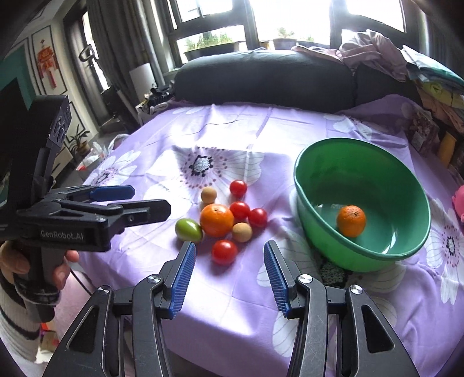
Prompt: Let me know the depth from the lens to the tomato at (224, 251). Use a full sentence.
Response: Seen from the camera, the tomato at (224, 251) lies at a depth of 0.202m.

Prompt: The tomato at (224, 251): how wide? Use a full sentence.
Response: The span of the tomato at (224, 251) from edge to edge is 0.029m.

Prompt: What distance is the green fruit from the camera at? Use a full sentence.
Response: The green fruit sits 0.228m from the camera.

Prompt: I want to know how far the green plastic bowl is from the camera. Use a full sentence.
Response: The estimated depth of the green plastic bowl from the camera is 0.266m.

